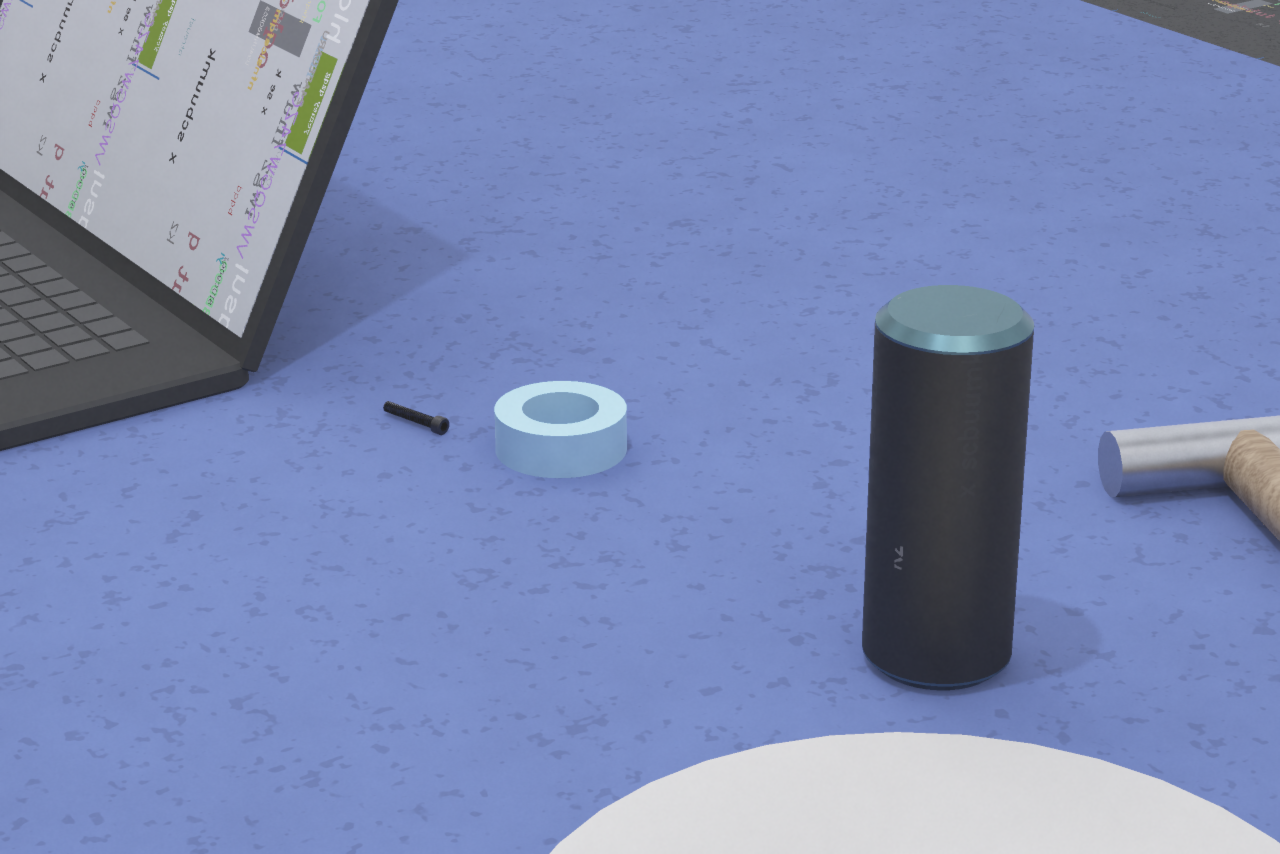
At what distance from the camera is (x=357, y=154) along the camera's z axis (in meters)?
1.421

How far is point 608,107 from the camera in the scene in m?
1.496

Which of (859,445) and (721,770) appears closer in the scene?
(721,770)

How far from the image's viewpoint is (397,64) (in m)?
1.572

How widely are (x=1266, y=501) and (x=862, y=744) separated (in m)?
0.239

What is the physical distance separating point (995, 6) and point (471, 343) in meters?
0.635

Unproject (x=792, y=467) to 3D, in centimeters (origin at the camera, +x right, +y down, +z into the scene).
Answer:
(6.3, 1.7, 106.5)

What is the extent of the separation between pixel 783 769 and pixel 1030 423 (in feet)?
1.036

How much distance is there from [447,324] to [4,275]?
0.214 meters

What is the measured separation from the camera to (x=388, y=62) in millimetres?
1576

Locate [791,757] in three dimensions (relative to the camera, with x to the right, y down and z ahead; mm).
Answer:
(49, 107, 839)

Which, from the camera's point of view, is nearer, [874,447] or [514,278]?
[874,447]

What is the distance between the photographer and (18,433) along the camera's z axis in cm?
108.0

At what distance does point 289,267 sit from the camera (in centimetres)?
112.8

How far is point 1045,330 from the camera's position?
119.6cm

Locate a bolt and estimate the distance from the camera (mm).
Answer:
(418, 417), 1098 mm

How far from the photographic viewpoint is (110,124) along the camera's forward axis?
1.261 meters

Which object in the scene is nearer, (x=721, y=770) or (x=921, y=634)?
(x=721, y=770)
